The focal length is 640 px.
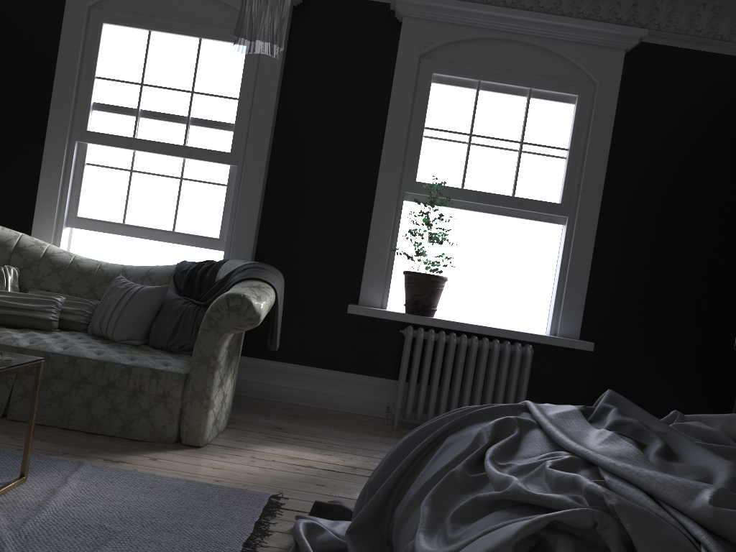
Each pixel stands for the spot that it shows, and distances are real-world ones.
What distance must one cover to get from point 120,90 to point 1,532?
157 inches

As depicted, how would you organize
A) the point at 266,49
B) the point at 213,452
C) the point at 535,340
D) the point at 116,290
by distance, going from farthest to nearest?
the point at 535,340 > the point at 116,290 > the point at 213,452 > the point at 266,49

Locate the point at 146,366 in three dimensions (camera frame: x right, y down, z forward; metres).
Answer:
(-1.31, 0.46, 3.77)

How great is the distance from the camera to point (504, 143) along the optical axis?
529 centimetres

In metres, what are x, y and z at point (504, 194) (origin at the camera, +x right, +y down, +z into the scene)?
(1.14, -0.78, 5.30)

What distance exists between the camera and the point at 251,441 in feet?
13.3

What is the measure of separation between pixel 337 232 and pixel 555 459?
3.69m

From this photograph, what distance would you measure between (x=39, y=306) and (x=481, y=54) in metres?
3.89

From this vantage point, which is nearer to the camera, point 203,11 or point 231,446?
point 231,446

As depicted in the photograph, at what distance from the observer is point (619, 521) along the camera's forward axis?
1416mm

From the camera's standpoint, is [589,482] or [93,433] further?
[93,433]

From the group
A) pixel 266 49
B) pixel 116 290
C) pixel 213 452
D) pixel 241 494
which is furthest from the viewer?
pixel 116 290

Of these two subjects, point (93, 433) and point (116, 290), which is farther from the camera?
point (116, 290)

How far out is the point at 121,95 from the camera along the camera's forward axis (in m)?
5.32

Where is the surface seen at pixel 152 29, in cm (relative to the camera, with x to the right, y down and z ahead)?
(-179, -215, 529)

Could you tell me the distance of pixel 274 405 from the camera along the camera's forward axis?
5226 millimetres

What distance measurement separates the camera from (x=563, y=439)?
2.13m

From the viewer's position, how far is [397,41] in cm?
537

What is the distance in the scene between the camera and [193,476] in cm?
326

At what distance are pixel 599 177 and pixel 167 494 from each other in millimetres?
4079

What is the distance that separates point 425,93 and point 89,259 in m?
2.98

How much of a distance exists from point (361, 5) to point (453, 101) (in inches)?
44.5

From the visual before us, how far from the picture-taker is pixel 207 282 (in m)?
4.56
